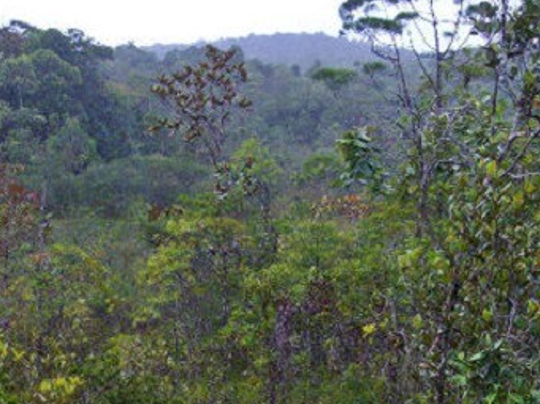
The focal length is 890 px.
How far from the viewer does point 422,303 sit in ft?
11.3

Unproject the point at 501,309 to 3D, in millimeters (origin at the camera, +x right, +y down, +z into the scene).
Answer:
(891, 418, 3439)

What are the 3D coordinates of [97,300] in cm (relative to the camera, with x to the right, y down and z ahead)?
(-201, 114, 1022)

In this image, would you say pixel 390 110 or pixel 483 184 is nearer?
pixel 483 184

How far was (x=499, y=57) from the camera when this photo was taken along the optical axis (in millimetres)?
7032

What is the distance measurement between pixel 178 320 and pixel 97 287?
110cm

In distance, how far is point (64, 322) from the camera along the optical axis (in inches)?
368

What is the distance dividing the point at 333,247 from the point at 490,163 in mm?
6464

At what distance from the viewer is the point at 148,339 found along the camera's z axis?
27.8ft

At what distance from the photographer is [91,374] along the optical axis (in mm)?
5350

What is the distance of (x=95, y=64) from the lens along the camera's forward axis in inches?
1467

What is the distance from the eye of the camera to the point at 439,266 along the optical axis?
311 cm

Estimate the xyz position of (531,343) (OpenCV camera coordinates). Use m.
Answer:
(0.94, 0.51, 3.22)

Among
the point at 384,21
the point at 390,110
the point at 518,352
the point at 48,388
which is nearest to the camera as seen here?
the point at 518,352

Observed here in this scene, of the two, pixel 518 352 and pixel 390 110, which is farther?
pixel 390 110

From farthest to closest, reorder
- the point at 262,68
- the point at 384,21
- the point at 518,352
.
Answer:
1. the point at 262,68
2. the point at 384,21
3. the point at 518,352

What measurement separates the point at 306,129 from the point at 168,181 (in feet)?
50.3

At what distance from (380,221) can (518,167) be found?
5.27 meters

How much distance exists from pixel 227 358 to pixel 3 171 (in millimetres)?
9436

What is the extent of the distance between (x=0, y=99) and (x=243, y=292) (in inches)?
913

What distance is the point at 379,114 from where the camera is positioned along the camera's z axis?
10.6 metres

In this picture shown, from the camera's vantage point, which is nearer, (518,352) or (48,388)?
(518,352)

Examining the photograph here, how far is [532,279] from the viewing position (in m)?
3.17
